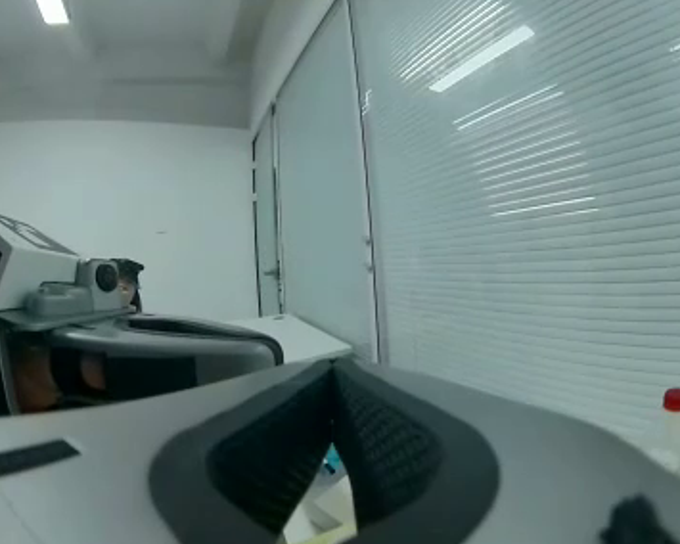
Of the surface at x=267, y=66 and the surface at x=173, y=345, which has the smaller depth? The surface at x=173, y=345.
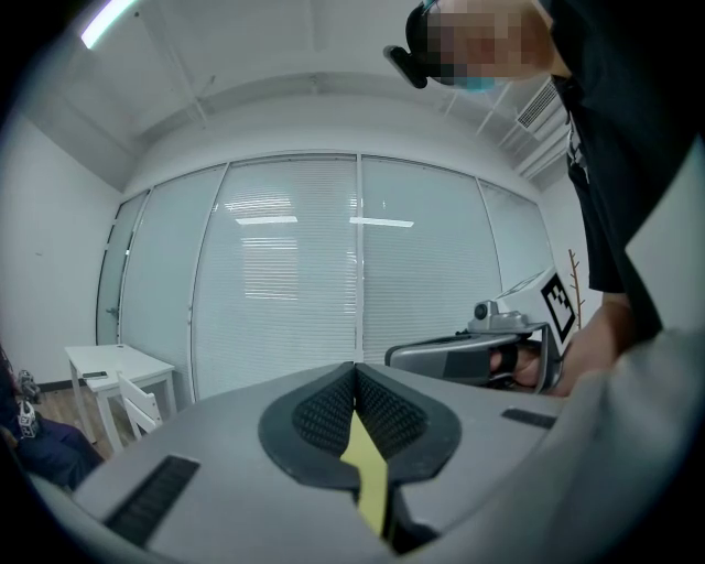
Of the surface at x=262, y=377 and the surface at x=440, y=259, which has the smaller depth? The surface at x=262, y=377.
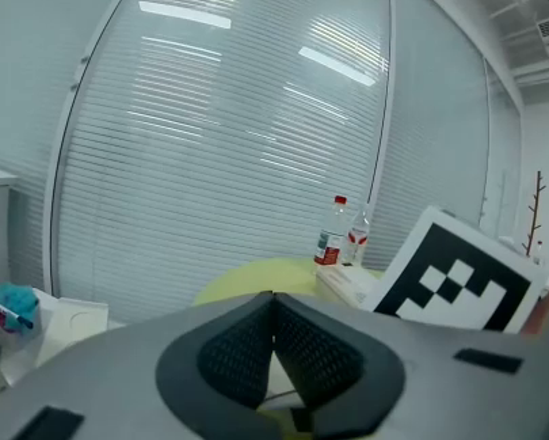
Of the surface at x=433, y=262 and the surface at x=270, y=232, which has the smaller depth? The surface at x=433, y=262.
